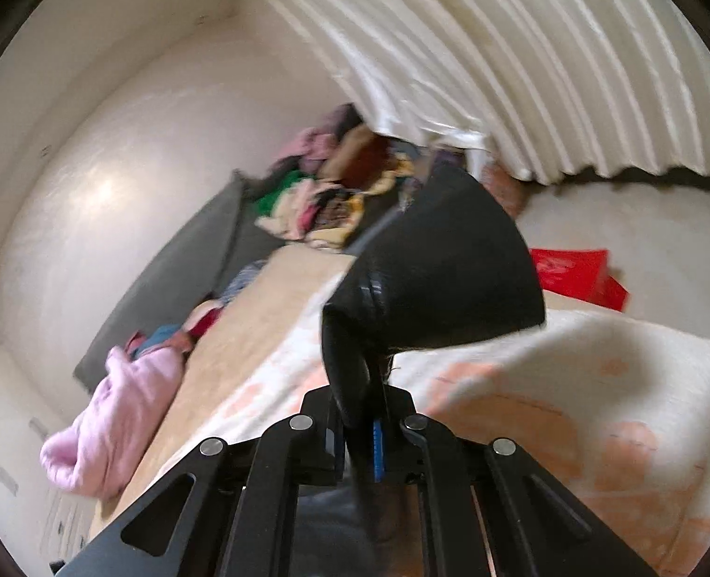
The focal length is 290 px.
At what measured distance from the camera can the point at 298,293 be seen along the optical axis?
858 millimetres

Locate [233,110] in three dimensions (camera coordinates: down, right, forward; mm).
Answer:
(-1452, -992, 1865)

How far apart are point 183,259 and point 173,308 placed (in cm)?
35.4

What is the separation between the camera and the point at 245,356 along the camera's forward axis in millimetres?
776

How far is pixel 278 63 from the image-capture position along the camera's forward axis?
191.5cm

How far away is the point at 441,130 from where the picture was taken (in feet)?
4.064

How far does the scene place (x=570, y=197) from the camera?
40.32 inches

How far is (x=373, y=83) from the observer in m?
1.326

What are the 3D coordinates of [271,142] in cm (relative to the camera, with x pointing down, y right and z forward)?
(-116.5, -66.9, 201.7)

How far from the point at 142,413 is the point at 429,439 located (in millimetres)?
1254

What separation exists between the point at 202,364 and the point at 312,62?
83.16 inches

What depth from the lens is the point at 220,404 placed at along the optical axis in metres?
0.631

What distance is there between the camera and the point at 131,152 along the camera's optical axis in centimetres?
159.7

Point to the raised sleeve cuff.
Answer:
(434, 269)

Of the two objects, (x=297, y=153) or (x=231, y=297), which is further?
(x=231, y=297)

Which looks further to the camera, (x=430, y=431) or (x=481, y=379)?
(x=481, y=379)

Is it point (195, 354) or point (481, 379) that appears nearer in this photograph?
point (481, 379)

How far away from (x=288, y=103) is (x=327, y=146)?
3.349ft
